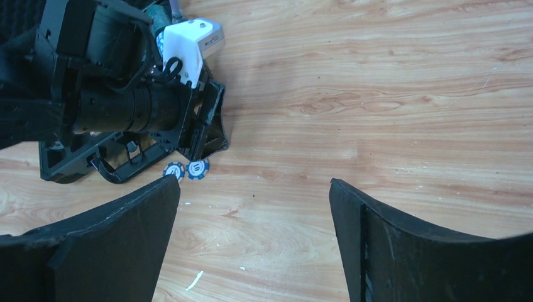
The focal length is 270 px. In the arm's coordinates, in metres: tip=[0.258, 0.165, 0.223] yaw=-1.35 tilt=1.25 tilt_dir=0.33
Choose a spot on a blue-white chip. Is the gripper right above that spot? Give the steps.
Blue-white chip: at (197, 168)
Going straight down, the gripper lands at: (314, 220)
Gap right in the picture ~ -0.172 m
Gap up in the picture ~ 0.082 m
Picture right, in the arm's axes = (cos(yaw), sin(yaw)) = (cos(-1.35), sin(-1.35)) = (0.219, -0.976)
Picture up, in the arm's axes = (-sin(yaw), cos(yaw)) = (0.976, 0.219)
Move = gap right * picture right + gap up * picture up = -0.172 * (0.219, -0.976) + 0.082 * (0.976, 0.219) = (0.042, 0.186) m
Target = tip + move = (0.258, 0.165) + (0.042, 0.186) = (0.300, 0.351) m
Length of the move = sqrt(0.042**2 + 0.186**2) = 0.191 m
Lined up (within 0.02 m)? 0.191 >= 0.02, so no
